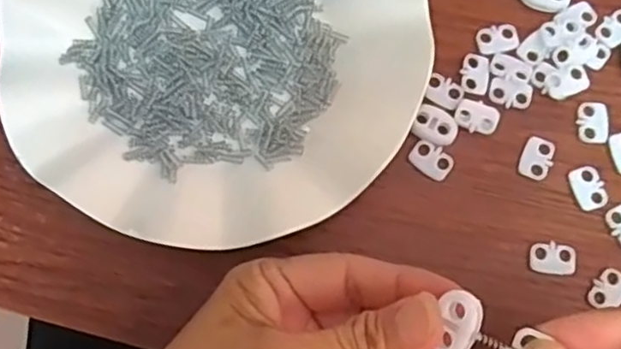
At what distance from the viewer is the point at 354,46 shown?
30.2cm

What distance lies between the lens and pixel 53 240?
0.292 meters

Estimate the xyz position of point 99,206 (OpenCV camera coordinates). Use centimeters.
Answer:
(-8.9, 1.3, 27.3)

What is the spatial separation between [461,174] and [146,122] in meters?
0.142

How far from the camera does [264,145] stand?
0.292 m

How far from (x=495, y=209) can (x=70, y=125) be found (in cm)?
19.1

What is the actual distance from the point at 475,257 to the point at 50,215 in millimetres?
189

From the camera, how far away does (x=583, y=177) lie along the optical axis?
11.81 inches

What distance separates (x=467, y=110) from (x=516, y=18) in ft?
0.173

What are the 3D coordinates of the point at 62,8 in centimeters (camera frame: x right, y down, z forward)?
(-11.4, -7.6, 29.5)

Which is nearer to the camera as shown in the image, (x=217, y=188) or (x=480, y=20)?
(x=217, y=188)

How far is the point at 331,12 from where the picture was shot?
1.007 feet

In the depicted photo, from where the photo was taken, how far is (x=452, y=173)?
300 mm

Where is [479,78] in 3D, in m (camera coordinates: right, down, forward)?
(0.076, -0.044, 0.308)

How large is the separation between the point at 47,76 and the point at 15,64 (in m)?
0.014

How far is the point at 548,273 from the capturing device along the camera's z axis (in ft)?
0.956

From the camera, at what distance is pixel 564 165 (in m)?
0.302

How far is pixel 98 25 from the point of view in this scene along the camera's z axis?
30.1 centimetres

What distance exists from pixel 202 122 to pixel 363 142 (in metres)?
0.072
